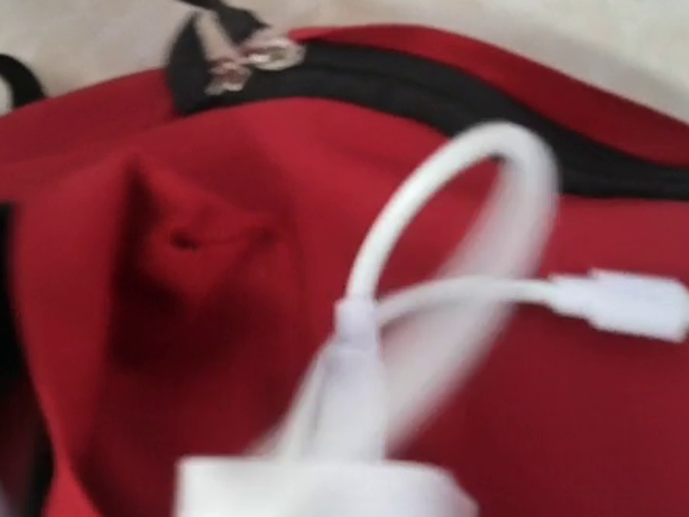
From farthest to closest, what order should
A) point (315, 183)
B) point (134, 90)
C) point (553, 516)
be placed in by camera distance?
point (134, 90) → point (315, 183) → point (553, 516)

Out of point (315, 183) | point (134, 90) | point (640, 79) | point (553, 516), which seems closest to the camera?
point (553, 516)

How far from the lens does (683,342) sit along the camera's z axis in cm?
13.6

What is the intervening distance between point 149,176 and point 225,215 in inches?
0.57

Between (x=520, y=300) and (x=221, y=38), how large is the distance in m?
0.095

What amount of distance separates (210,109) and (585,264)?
0.283 ft

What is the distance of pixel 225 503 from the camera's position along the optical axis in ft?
0.246

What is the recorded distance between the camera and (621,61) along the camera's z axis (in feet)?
0.839

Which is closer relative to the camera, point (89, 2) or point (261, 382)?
point (261, 382)

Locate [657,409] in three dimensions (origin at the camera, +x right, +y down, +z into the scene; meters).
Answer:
(0.053, 0.025, 0.130)

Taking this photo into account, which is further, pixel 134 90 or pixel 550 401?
pixel 134 90

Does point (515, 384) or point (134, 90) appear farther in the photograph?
point (134, 90)

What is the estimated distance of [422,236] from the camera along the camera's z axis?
0.149 meters

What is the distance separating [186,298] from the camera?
13.3 centimetres

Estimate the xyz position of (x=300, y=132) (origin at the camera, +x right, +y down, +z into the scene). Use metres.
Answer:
(-0.009, -0.026, 0.161)

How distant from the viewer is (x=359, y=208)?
148mm

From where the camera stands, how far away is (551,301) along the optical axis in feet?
0.444

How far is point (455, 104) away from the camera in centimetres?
16.7

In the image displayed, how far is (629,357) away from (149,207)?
86 millimetres

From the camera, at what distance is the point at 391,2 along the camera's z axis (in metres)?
0.272

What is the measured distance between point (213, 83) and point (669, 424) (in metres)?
0.119

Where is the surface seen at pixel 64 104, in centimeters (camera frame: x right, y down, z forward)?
(-7.6, -4.2, 20.5)

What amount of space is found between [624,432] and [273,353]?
0.061 metres
